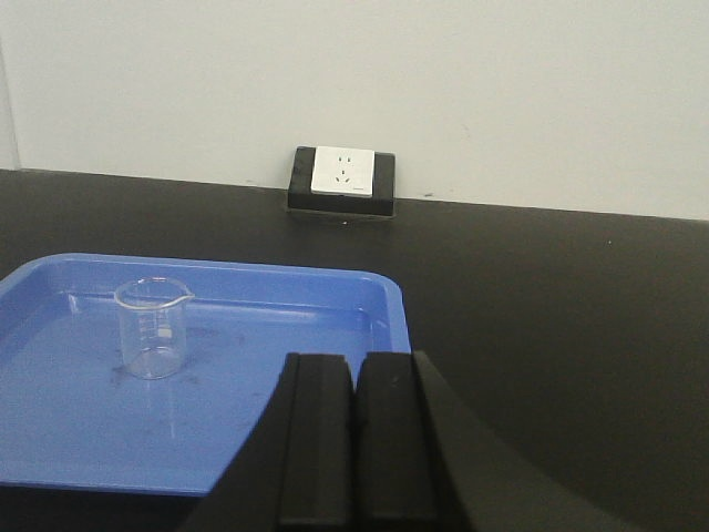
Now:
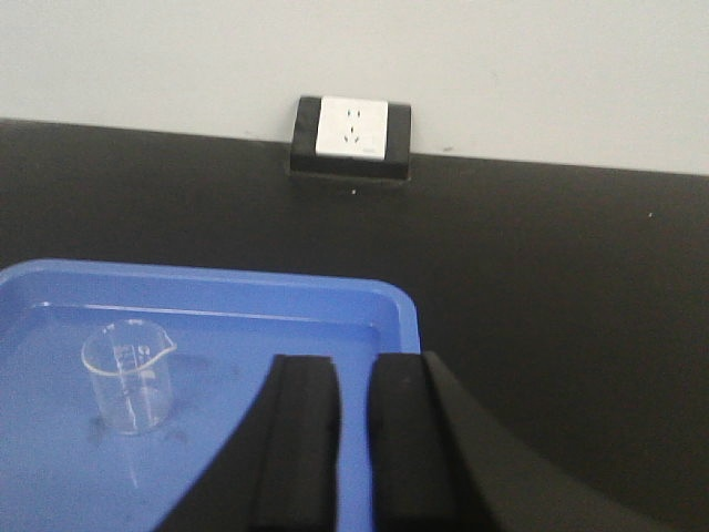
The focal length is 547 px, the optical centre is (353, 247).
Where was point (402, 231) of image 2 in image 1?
[388, 249]
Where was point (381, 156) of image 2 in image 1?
[369, 194]
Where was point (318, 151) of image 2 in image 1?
[313, 189]
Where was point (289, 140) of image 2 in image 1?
[287, 186]
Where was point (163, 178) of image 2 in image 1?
[174, 211]
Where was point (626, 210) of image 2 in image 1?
[586, 239]
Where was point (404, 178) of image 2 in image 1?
[390, 215]
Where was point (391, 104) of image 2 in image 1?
[377, 153]
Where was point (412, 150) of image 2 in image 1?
[396, 195]
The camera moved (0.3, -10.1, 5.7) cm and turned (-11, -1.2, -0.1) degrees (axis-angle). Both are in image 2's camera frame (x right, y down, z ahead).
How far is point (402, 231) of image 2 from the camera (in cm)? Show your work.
Match in image 1: (388, 249)
Lens distortion: small
Without the rotation = (388, 249) rotated by (11, 1.2, 0.1) degrees = (400, 143)
Disparity in y = 143 − 231 = -88 px
Pixels from centre = 143 − 247 = -104 px
Depth = (focal length × move down − pixels from centre × move ahead) / disparity = (547 × (-10.1) − (-104) × 5.7) / (-88) = (-5524.7 − (-592.8)) / (-88) = -4931.9 / (-88) = 56.0 cm
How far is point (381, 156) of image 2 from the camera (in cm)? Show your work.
Match in image 1: (369, 194)
Lens distortion: small
Without the rotation = (369, 194) rotated by (11, 1.2, 0.1) degrees = (382, 85)
Disparity in y = 85 − 156 = -71 px
Pixels from centre = 85 − 247 = -162 px
Depth = (focal length × move down − pixels from centre × move ahead) / disparity = (547 × (-10.1) − (-162) × 5.7) / (-71) = (-5524.7 − (-923.4)) / (-71) = -4601.3 / (-71) = 64.8 cm
